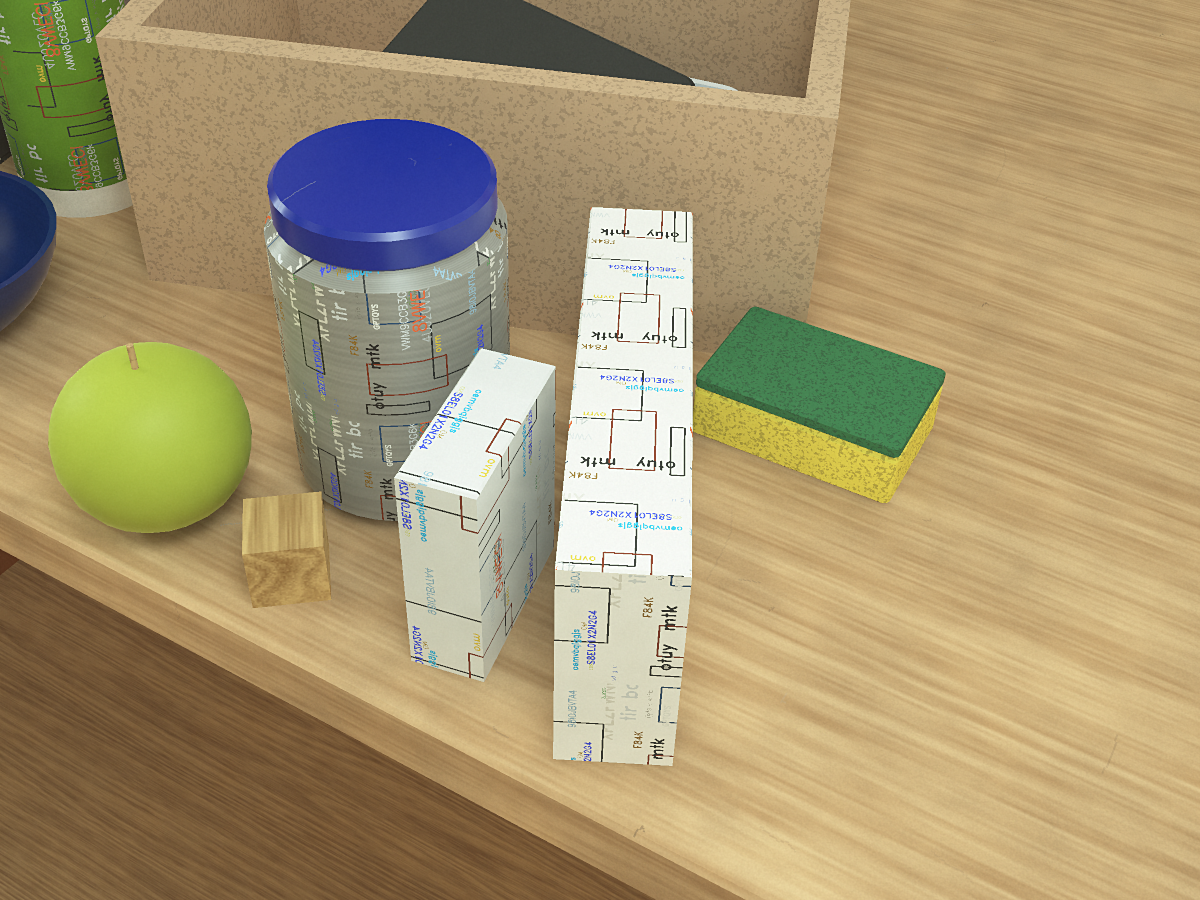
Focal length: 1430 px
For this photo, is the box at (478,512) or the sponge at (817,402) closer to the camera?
the box

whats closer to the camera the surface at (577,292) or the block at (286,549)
the block at (286,549)

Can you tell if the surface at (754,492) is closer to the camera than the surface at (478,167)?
no

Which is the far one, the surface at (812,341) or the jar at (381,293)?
the surface at (812,341)

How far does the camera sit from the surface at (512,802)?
47.4 centimeters

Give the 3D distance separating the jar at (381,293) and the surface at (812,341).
19.9 centimeters

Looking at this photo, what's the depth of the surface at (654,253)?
52.5 centimeters

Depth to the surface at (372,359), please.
48.8 centimeters

